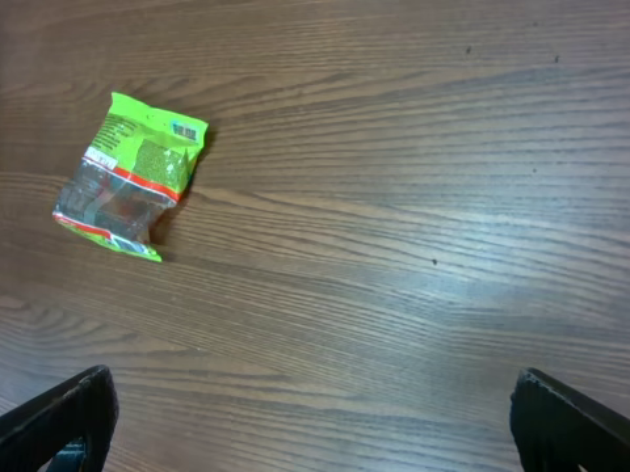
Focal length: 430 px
Where along the depth axis is the green packet, counting from the camera?
0.441 metres
Could you tell me how far to the left or right the green packet is from the fingers?
Left by 0.191 metres
